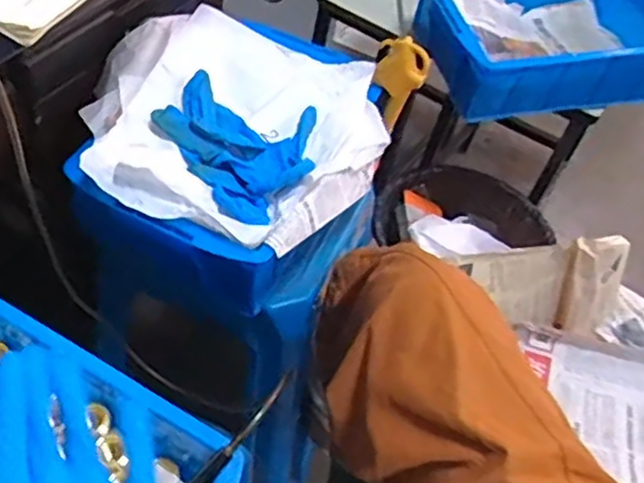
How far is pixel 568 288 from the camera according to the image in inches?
41.95

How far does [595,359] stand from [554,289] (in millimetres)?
122

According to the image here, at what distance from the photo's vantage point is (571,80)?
0.976 metres

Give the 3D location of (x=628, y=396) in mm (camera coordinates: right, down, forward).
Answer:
(445, 225, 1072)

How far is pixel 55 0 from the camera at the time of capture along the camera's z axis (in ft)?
1.757

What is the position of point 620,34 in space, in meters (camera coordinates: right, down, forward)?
(0.464, -0.325, 1.119)

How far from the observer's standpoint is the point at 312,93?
30.00 inches

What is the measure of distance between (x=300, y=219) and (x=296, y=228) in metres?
0.012

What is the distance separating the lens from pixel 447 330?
0.552 metres

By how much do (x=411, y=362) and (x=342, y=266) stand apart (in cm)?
23.9

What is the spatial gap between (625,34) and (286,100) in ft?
2.103

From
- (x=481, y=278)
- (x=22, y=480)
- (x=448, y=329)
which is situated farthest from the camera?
(x=481, y=278)

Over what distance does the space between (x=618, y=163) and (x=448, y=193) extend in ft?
2.838

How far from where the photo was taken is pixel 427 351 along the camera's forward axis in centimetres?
54.9

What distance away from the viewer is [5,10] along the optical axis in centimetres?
51.9

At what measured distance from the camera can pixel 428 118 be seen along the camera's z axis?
1.551 meters

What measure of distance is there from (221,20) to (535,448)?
55.6cm

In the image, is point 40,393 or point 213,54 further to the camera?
point 213,54

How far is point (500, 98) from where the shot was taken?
98.7cm

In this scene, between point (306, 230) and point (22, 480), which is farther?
point (306, 230)

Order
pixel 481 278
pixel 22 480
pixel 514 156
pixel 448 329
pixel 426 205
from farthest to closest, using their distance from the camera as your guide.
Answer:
pixel 514 156, pixel 426 205, pixel 481 278, pixel 448 329, pixel 22 480

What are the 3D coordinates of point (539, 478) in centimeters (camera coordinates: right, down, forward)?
(14.7, 16.1, 49.3)

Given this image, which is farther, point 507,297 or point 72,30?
point 507,297
